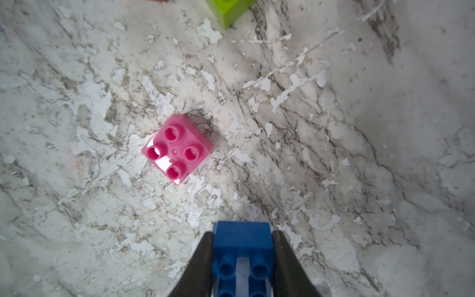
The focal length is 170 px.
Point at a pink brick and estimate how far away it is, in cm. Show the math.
Location: (177, 149)
Edges: (159, 129), (196, 167)
Apparent size = sqrt((196 - 159)**2 + (167 - 129)**2) = 53 px
Real size ~ 3.1 cm
Depth = focal length * real size / apparent size = 170 * 3.1 / 53 = 9.9 cm
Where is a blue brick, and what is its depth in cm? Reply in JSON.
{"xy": [242, 247], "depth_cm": 7.2}
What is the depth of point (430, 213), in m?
0.140
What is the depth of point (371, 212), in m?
0.138
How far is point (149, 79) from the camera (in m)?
0.115
